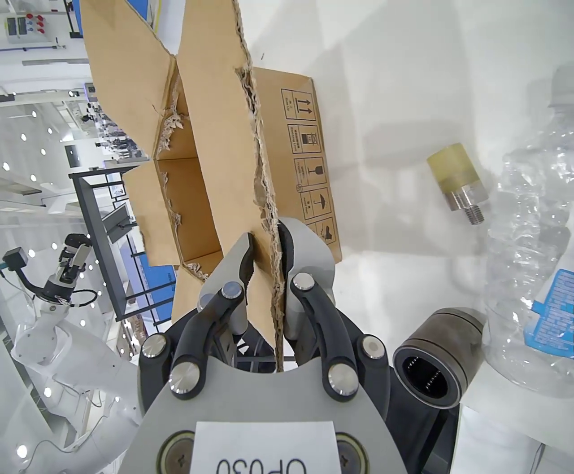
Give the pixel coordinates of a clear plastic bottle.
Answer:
(524, 252)

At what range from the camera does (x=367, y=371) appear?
0.064 meters

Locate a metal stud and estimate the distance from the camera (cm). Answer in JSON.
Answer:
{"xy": [455, 180], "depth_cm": 15.2}

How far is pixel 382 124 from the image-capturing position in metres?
0.199

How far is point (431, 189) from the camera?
17.7 cm

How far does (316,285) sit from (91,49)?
0.333 meters

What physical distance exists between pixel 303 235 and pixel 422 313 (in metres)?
0.192

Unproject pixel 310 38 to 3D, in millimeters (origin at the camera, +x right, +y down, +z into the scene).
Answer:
(47, -232, 238)

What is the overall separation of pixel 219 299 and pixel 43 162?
6.741 meters

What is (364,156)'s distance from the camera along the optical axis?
0.225 metres

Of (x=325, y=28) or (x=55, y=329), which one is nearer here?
(x=325, y=28)

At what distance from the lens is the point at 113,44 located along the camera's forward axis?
0.192 m

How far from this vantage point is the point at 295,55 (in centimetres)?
26.6

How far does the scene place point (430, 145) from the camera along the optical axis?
6.64 inches

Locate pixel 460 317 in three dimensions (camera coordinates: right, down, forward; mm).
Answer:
(162, 71, 171)

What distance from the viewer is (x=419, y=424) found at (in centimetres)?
55.5

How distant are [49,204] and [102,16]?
6.732 metres

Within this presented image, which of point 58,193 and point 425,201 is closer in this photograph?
point 425,201

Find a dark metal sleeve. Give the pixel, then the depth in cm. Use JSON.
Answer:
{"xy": [436, 355], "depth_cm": 14.5}

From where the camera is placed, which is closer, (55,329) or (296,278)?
(296,278)
